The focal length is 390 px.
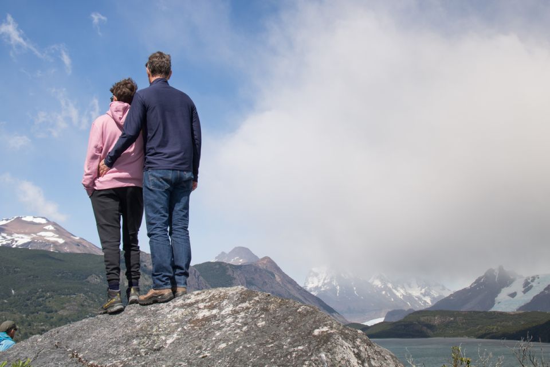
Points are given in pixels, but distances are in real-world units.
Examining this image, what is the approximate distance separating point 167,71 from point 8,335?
19.2 feet

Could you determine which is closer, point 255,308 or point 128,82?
point 255,308

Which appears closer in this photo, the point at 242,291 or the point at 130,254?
the point at 242,291

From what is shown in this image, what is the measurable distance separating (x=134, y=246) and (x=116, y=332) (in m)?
1.88

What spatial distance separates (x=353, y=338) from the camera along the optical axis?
3617mm

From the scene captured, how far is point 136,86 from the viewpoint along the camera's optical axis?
21.4ft

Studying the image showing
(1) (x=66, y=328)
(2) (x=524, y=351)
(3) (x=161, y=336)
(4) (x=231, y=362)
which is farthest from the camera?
(2) (x=524, y=351)

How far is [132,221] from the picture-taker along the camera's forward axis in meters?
6.09

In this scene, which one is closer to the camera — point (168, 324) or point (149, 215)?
point (168, 324)

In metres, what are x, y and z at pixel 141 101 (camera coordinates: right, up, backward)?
(-1.95, 1.20, -5.71)

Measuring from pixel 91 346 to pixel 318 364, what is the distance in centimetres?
269

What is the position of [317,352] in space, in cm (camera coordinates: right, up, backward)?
(37, -147, -340)

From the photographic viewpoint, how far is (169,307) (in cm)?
493

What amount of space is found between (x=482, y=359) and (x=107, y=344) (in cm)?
549

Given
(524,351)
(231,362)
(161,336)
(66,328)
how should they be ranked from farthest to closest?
(524,351), (66,328), (161,336), (231,362)

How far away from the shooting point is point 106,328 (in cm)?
473

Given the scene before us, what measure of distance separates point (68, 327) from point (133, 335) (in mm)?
1388

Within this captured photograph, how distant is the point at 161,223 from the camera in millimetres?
5539

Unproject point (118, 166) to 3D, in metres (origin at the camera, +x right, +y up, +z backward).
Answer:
(-2.31, 0.26, -5.77)

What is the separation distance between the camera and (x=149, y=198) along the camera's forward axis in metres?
5.51

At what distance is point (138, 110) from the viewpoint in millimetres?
5660

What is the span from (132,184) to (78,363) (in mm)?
2520

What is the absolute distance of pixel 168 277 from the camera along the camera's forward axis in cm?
538
